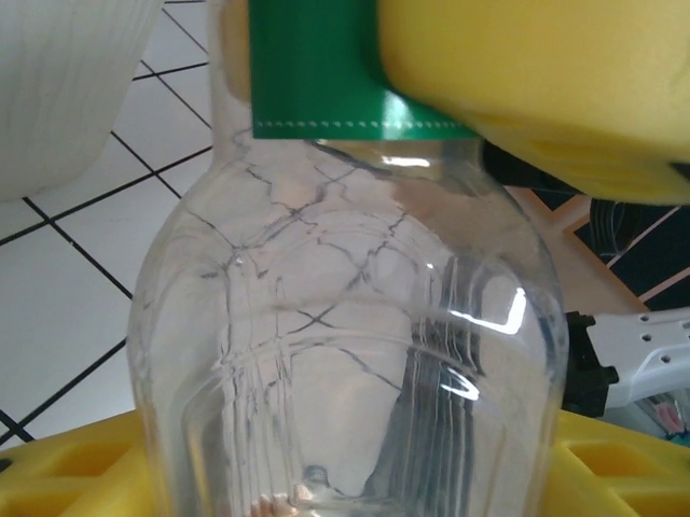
> Measure the gap from the fingertips to the green label.
6.9cm
